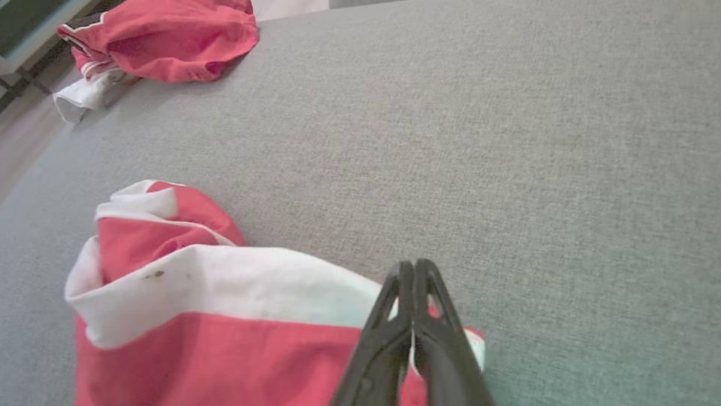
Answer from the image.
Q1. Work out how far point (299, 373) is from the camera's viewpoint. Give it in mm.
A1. Roughly 132 mm from the viewpoint.

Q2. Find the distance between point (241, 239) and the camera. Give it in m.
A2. 0.210 m, roughly.

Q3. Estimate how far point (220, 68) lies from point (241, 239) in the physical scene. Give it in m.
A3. Roughly 0.233 m.

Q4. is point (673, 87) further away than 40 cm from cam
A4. nope

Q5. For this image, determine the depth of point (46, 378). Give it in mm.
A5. Looks like 262 mm.

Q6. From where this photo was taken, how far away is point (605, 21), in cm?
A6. Point (605, 21) sits about 23.4 cm away.

